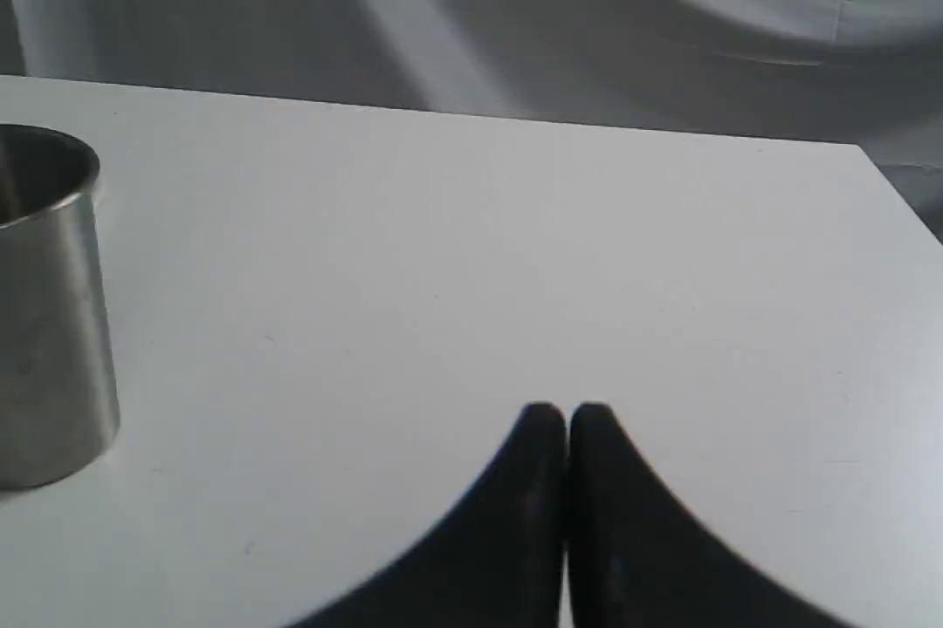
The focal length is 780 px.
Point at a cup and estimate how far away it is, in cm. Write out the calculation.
Pixel: (49, 305)
Edge pixels: (59, 132), (59, 480)
Apparent span = 480 − 132 = 348 px
Actual span ≈ 14.0 cm
Depth = focal length × actual span ÷ apparent span = 780 × 14.0 ÷ 348 = 31.4 cm
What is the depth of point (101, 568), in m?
0.285
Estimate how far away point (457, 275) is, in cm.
47.6
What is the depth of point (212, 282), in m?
0.435
